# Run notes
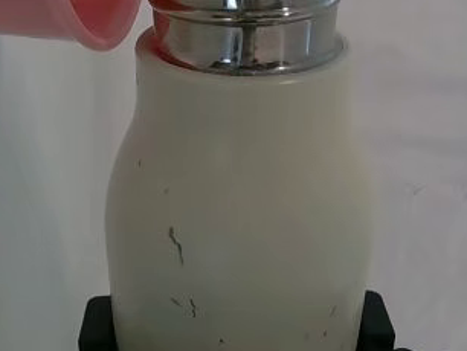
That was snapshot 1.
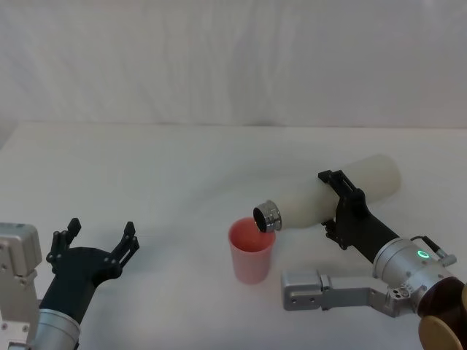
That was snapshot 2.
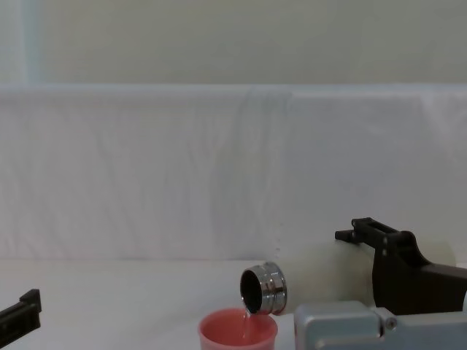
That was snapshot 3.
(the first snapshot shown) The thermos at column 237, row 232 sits 12.6 cm from the camera.
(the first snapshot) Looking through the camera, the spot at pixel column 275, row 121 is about 11.8 cm away.
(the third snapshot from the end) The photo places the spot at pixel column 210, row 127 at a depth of 12.0 cm.
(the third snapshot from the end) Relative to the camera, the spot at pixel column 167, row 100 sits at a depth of 12.2 cm.
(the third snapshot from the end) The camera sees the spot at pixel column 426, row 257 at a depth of 49.2 cm.
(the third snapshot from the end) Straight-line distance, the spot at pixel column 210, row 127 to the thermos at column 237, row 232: 2.3 cm.
